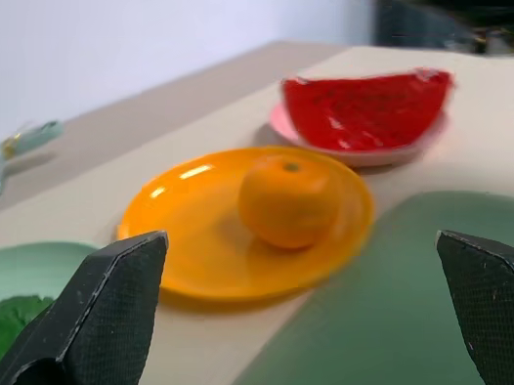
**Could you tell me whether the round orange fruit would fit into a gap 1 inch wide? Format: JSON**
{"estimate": false}

